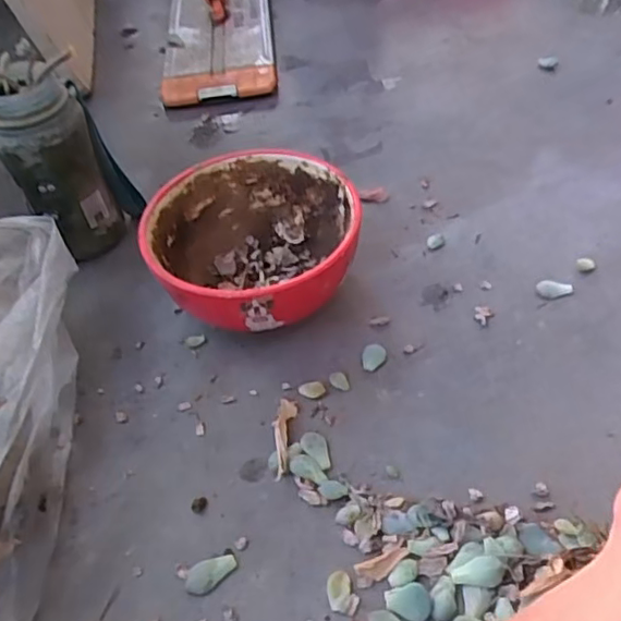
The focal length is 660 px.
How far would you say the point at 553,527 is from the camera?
0.342 meters

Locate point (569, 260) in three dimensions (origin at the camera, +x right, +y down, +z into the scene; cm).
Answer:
(18.6, -3.6, 47.4)

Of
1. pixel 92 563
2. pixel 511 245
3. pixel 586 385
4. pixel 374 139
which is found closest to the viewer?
pixel 92 563

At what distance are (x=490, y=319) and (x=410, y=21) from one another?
0.450m

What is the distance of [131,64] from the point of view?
70.9 cm

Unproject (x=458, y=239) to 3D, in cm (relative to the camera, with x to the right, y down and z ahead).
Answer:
(11.2, -5.4, 49.9)

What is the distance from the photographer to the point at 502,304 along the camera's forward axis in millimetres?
452

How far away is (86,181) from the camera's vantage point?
47.1 centimetres

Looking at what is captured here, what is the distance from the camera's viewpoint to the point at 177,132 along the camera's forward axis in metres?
0.615

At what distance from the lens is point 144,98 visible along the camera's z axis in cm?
65.7

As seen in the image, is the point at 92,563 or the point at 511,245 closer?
the point at 92,563

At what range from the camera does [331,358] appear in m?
0.433

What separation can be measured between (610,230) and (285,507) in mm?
319

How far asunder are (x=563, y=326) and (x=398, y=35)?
1.439 ft

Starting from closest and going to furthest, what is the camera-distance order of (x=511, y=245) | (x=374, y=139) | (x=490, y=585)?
1. (x=490, y=585)
2. (x=511, y=245)
3. (x=374, y=139)

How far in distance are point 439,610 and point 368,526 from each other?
0.054 m

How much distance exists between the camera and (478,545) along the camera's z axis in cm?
33.9

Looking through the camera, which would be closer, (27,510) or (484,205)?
(27,510)

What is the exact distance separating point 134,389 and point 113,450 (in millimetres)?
45

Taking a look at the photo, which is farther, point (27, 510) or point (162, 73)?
point (162, 73)

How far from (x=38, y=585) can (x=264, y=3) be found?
0.640 metres

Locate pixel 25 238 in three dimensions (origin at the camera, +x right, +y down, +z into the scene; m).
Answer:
(-0.186, -0.047, 0.427)

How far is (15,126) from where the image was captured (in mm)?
421
